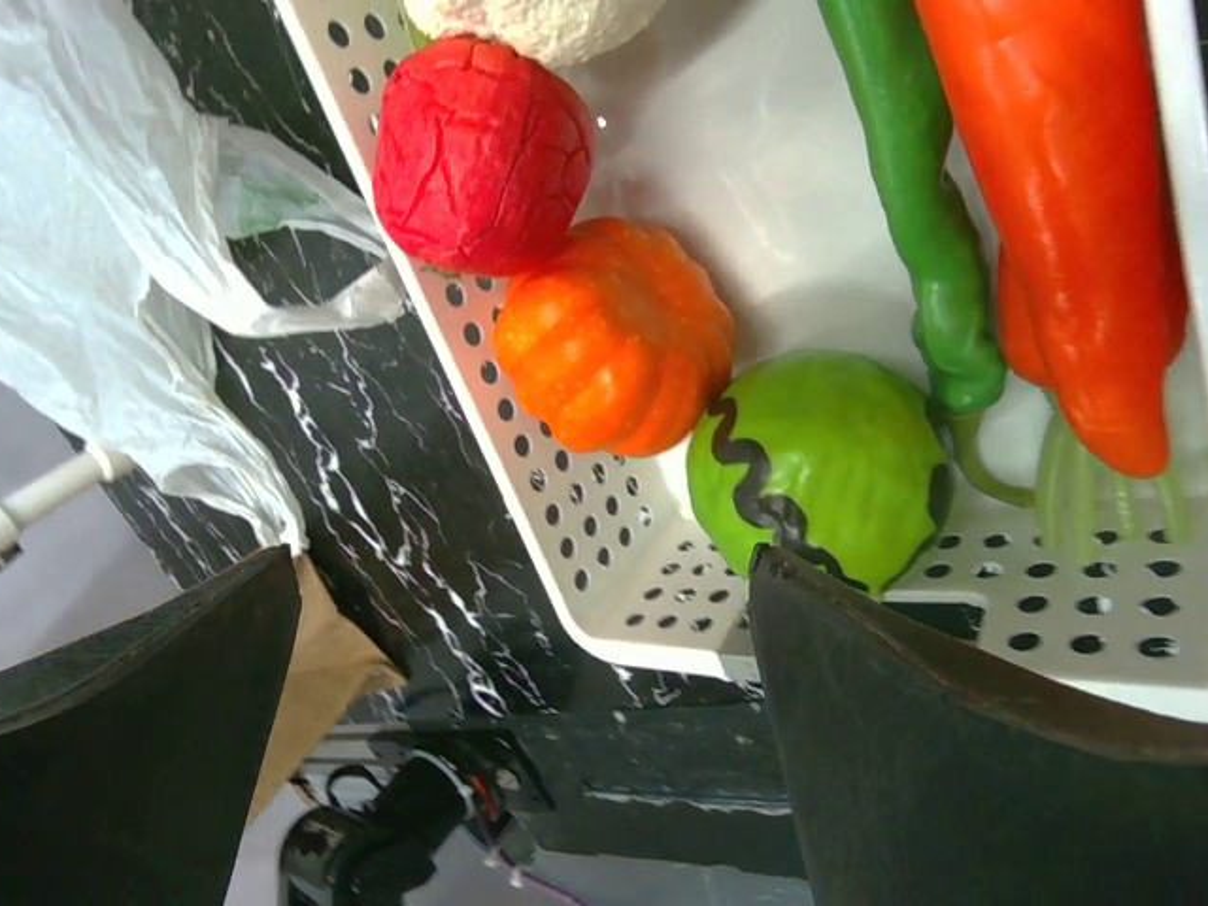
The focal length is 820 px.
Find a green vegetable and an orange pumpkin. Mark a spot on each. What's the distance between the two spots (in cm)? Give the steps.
Green vegetable: at (822, 463), depth: about 22.9 cm
Orange pumpkin: at (614, 335), depth: about 25.0 cm
Offset across the image: about 6.8 cm
Depth offset = 25.0 - 22.9 = 2.1 cm
Distance = sqrt(offset across the image^2 + depth offset^2) = sqrt(6.8^2 + 2.1^2) = 7.1 cm
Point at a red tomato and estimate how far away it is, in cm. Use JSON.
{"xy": [482, 155], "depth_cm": 21.9}
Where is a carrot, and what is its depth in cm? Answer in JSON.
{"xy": [1061, 189], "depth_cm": 17.0}
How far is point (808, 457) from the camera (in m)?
0.230
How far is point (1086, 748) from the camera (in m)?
0.062
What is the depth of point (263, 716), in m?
0.131
